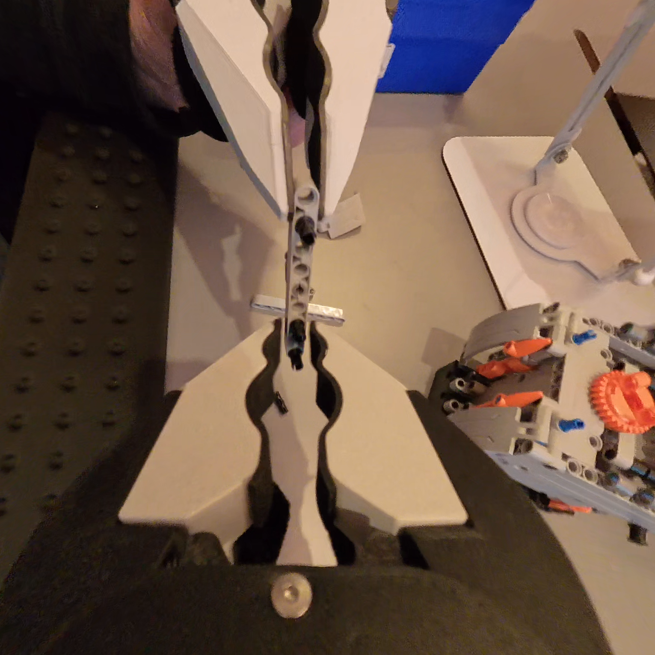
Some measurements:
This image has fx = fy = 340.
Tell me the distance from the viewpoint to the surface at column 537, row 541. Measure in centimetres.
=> Approximately 6.1 cm.
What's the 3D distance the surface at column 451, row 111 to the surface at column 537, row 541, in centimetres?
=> Somewhere around 44.5 cm.
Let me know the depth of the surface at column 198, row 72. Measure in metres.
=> The depth is 0.107 m.
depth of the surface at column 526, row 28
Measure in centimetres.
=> That's 51.3 cm.
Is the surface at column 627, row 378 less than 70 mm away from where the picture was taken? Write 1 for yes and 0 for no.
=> 0
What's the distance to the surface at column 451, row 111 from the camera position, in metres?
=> I'd estimate 0.407 m.
